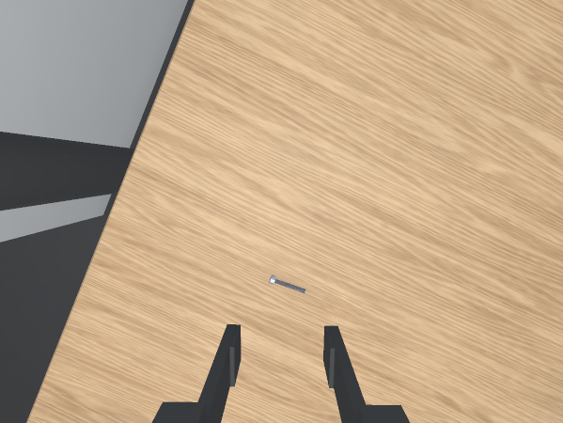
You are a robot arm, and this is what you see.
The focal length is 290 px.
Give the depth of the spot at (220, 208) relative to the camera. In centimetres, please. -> 24 cm from the camera.
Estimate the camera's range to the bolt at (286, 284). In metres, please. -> 0.24 m from the camera.
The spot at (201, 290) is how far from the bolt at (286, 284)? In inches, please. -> It comes to 3 in.
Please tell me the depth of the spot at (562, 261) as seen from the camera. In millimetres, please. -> That's 243 mm.
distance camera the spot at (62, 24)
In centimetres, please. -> Looks like 53 cm.
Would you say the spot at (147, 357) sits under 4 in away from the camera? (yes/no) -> no
